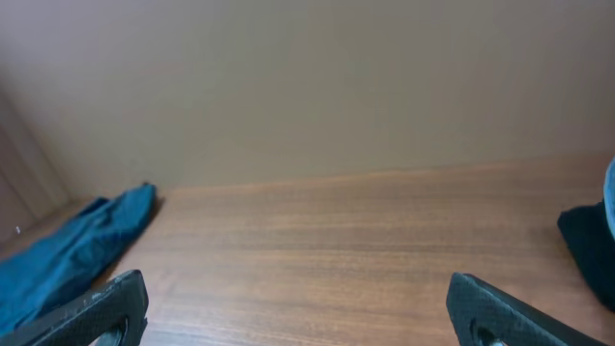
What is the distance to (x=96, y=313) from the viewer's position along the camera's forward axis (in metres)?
0.070

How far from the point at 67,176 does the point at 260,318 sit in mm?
857

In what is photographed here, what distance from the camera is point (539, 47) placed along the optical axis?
0.451 metres

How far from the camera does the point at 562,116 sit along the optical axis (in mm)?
488

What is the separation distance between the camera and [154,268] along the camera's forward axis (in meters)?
0.512

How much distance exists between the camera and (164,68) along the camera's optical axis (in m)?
0.633

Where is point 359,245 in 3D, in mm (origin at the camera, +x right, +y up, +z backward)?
(73, -102, -444)

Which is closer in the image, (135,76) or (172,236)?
(172,236)

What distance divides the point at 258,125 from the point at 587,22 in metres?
0.536

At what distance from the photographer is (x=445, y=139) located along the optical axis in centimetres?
55.6

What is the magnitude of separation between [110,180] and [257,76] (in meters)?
0.567

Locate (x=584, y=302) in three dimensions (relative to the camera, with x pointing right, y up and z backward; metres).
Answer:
(0.259, -0.121, -0.294)

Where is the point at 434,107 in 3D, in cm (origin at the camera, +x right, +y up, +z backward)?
(21.6, 11.1, -53.4)

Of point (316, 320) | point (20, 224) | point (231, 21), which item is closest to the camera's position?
point (316, 320)

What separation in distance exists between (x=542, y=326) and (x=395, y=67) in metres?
0.508

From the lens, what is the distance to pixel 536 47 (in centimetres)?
45.2

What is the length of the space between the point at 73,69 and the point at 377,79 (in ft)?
2.220

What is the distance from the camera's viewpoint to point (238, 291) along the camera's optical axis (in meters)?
0.418

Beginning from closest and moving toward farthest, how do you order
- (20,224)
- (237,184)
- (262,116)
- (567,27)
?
(567,27) → (262,116) → (237,184) → (20,224)

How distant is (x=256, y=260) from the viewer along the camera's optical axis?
468mm

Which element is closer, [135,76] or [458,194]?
[458,194]

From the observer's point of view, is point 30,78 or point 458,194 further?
point 30,78

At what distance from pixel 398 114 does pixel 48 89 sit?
32.37 inches
